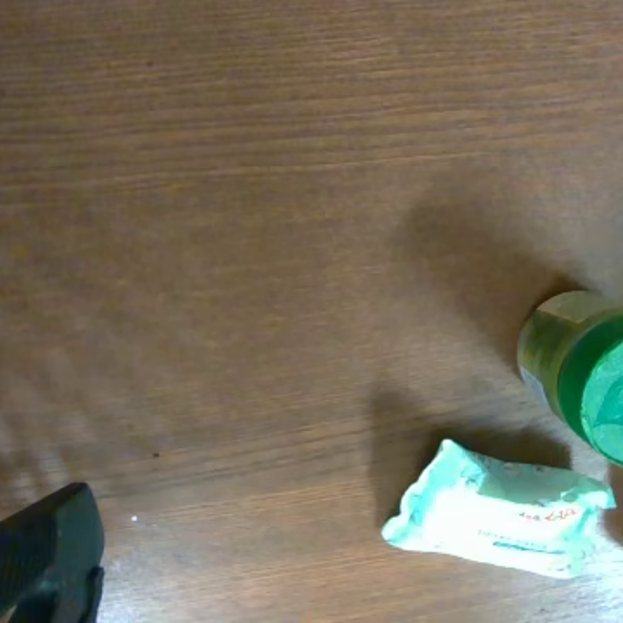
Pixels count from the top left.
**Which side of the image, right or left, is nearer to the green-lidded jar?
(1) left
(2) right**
(2) right

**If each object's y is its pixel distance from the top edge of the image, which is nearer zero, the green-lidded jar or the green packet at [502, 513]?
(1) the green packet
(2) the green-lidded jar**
(2) the green-lidded jar

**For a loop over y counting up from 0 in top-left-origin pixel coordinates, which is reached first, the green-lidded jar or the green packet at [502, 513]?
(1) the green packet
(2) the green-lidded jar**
(2) the green-lidded jar

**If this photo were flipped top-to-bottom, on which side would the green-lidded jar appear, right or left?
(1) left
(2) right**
(2) right

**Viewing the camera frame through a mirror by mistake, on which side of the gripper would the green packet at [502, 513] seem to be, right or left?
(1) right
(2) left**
(2) left

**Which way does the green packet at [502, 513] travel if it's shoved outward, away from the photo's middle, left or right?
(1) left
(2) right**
(2) right

